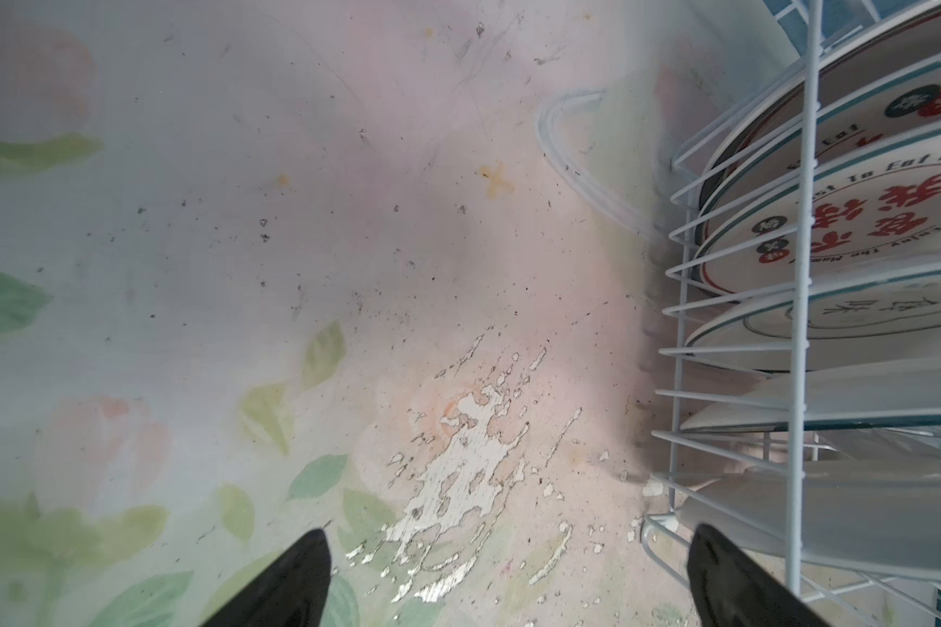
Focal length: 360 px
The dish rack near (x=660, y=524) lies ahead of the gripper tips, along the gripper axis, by 12.3 cm.
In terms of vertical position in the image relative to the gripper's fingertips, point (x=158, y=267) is further up.
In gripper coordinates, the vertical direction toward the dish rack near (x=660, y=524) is down.
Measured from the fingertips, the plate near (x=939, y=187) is 25.3 cm away.
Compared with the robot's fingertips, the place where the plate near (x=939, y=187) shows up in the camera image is higher.
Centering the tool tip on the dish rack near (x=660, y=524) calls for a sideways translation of 11.9 cm right.
